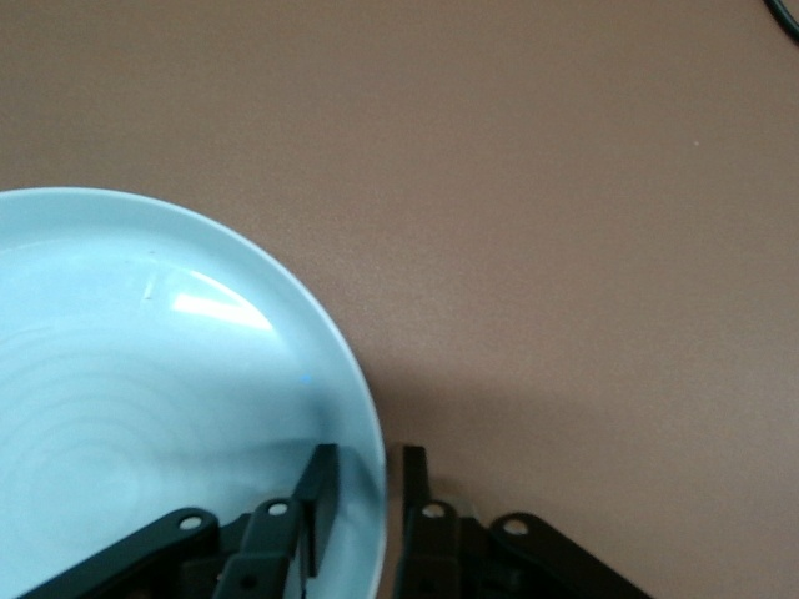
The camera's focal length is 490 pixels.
Which way is the plate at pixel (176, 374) from the gripper, left or right?
left
Estimate the distance between the camera and the plate. (Unit: meters)
~0.150 m
